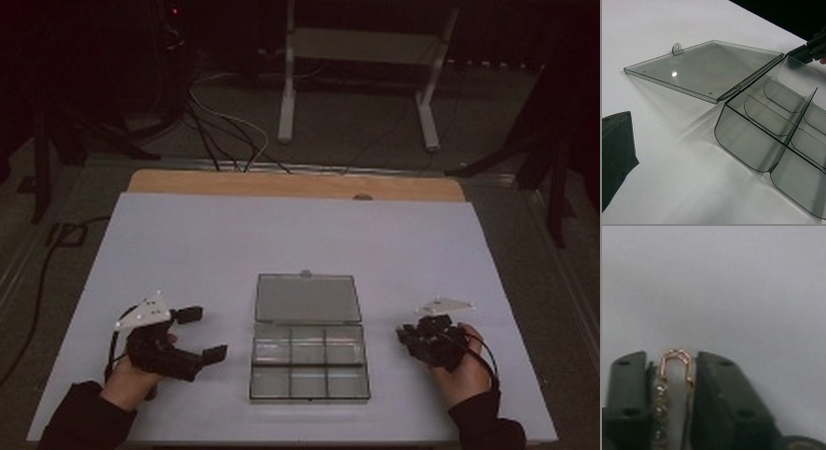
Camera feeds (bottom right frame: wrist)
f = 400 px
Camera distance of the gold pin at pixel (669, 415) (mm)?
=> 93
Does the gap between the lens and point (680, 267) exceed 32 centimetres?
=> no
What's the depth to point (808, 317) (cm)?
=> 13.3
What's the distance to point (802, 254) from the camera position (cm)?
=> 14.4
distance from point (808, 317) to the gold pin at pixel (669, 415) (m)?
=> 0.061
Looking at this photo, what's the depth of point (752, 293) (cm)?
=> 13.4
